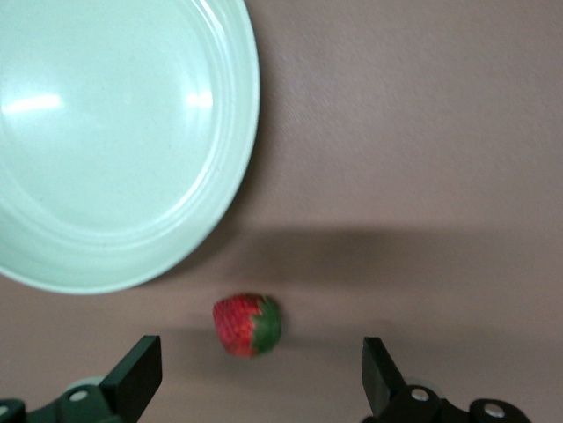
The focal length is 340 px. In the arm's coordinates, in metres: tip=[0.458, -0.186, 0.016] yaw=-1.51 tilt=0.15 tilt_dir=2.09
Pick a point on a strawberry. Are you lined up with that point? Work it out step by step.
Strawberry: at (247, 317)
Spot straight below the gripper: (264, 339)
Error right in the image ≈ -0.008 m
Error up in the image ≈ 0.011 m
Image right, in the arm's axes = (cos(yaw), sin(yaw)) = (cos(-1.51), sin(-1.51)) = (0.061, -0.998)
Image up, in the arm's axes = (-sin(yaw), cos(yaw)) = (0.998, 0.061)
Move = error right * image right + error up * image up = -0.008 * (0.061, -0.998) + 0.011 * (0.998, 0.061) = (0.010, 0.009) m
New position = tip + move = (0.458, -0.186) + (0.010, 0.009) = (0.468, -0.177) m
Length of the move = sqrt(0.010^2 + 0.009^2) = 0.013 m
Lined up (within 0.02 m)? 0.013 < 0.02, so yes
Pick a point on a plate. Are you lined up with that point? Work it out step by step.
Plate: at (129, 97)
Spot straight below the gripper: (264, 339)
Error right in the image ≈ -0.072 m
Error up in the image ≈ 0.122 m
Image right, in the arm's axes = (cos(yaw), sin(yaw)) = (cos(-1.51), sin(-1.51)) = (0.061, -0.998)
Image up, in the arm's axes = (-sin(yaw), cos(yaw)) = (0.998, 0.061)
Move = error right * image right + error up * image up = -0.072 * (0.061, -0.998) + 0.122 * (0.998, 0.061) = (0.117, 0.079) m
New position = tip + move = (0.458, -0.186) + (0.117, 0.079) = (0.575, -0.107) m
Length of the move = sqrt(0.117^2 + 0.079^2) = 0.141 m
Lined up (within 0.02 m)? 0.141 >= 0.02, so no
